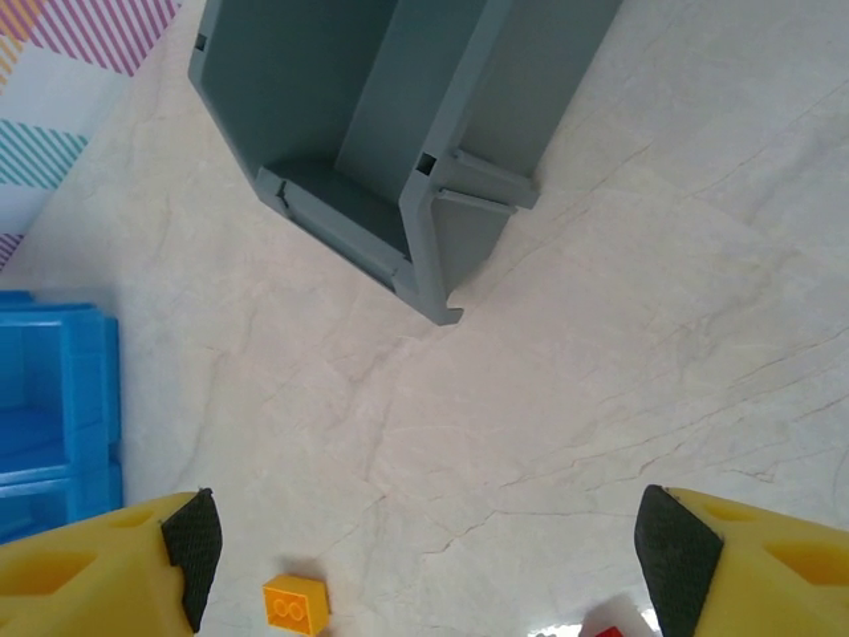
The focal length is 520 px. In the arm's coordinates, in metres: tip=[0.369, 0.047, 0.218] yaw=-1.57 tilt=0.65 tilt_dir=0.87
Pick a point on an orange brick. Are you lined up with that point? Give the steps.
Orange brick: pixel (295, 604)
Going straight down, the gripper lands at: (624, 366)
Offset right in the picture ≈ -0.227 m
Offset up in the picture ≈ -0.193 m
Picture right, in the arm's axes = (cos(yaw), sin(yaw)) = (cos(-1.57), sin(-1.57)) = (0.001, -1.000)
Picture up, in the arm's axes = (-sin(yaw), cos(yaw)) = (1.000, 0.001)
Move = offset right × picture right + offset up × picture up = -0.227 × (0.001, -1.000) + (-0.193) × (1.000, 0.001) = (-0.193, 0.227) m
Goal = tip + move = (0.369, 0.047) + (-0.193, 0.227) = (0.176, 0.274) m
Distance to move = √((-0.193)² + 0.227²) = 0.298 m
Lined up (within 0.02 m)? 0.298 ≥ 0.02, so no
